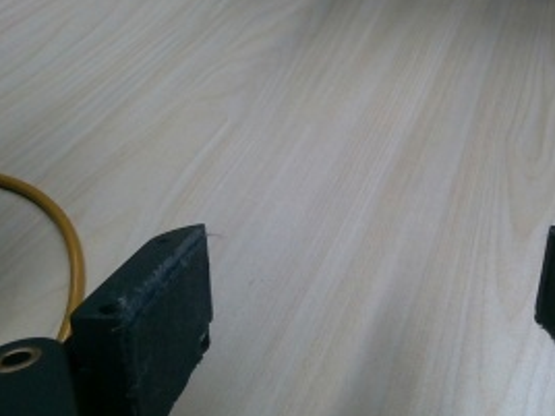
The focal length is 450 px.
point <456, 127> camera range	24 cm
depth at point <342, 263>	19 cm
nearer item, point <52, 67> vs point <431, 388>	Point <431, 388>
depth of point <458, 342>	16 cm
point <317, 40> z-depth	30 cm
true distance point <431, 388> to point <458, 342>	2 cm
